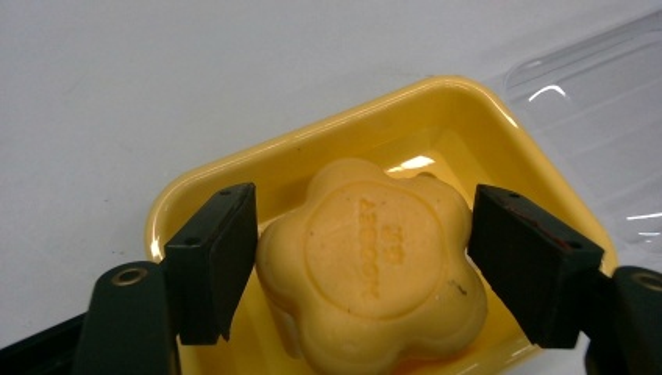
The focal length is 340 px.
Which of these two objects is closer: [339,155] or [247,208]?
[247,208]

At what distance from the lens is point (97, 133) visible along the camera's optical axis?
0.162m

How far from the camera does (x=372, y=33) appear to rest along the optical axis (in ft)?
0.597

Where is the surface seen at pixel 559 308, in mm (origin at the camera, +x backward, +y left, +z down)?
(-67, -46, 24)

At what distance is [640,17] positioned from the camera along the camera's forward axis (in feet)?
0.596

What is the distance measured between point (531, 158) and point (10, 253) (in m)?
0.205

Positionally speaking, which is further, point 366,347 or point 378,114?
point 378,114

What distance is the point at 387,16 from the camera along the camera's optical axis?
0.186m

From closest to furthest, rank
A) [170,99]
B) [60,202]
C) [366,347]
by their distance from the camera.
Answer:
1. [366,347]
2. [60,202]
3. [170,99]

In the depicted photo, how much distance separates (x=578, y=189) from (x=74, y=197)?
0.721 ft

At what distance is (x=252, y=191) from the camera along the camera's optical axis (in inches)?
3.93

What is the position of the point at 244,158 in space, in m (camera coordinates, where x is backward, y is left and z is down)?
(-0.113, 0.029, -0.010)

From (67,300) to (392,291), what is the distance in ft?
0.421

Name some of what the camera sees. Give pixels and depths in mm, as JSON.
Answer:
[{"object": "flower-shaped soap", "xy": [375, 274], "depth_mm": 88}, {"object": "yellow tray", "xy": [233, 178], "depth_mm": 115}, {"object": "yellow dish", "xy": [313, 147], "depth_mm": 118}]

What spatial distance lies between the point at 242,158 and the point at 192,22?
12.2 cm

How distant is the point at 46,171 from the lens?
0.154 meters

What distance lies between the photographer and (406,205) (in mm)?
95

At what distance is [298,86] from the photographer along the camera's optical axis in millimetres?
169
